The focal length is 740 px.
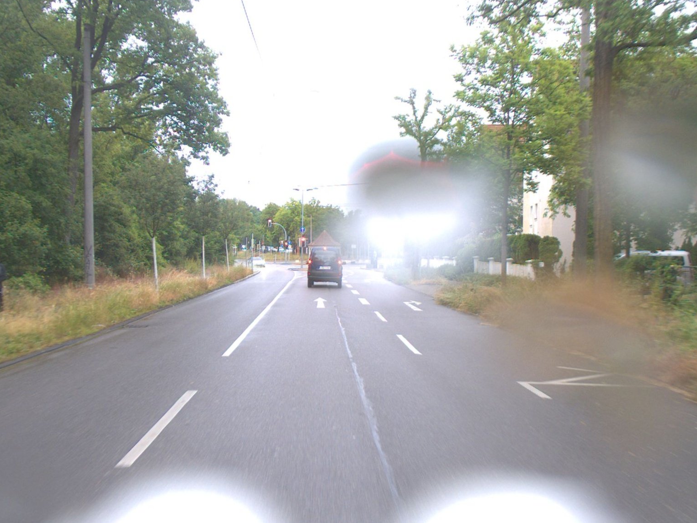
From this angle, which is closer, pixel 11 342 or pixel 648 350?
pixel 648 350

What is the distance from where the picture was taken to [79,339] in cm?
1450

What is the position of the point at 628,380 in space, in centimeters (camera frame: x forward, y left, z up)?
(1035, -389, -158)

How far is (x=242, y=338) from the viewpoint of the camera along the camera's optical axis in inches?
565

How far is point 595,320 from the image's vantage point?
48.7 ft

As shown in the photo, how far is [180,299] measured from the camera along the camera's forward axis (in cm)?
2512

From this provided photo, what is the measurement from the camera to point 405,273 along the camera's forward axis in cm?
4715

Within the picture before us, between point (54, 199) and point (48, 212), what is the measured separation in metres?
0.95

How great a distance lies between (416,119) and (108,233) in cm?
1958

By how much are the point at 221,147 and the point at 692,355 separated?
100 feet

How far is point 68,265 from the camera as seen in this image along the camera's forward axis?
31828 millimetres

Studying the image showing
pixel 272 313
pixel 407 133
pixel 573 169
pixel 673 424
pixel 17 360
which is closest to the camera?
pixel 673 424

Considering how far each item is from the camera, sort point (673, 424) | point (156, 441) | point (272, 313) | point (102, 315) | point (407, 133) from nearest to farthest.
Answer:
point (156, 441)
point (673, 424)
point (102, 315)
point (272, 313)
point (407, 133)

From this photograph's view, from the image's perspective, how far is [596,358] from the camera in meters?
12.2

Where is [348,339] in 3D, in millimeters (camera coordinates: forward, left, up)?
(14378, -12, -1449)

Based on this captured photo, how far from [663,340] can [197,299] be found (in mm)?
19903

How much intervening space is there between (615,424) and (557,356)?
5133mm

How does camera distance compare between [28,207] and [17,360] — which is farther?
[28,207]

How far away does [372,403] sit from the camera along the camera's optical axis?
804 centimetres

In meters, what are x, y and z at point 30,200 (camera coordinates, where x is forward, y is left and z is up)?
(30.10, 13.07, 2.38)

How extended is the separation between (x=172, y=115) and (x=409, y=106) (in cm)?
1658

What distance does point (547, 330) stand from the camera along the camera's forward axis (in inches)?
591

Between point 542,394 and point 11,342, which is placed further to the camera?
point 11,342
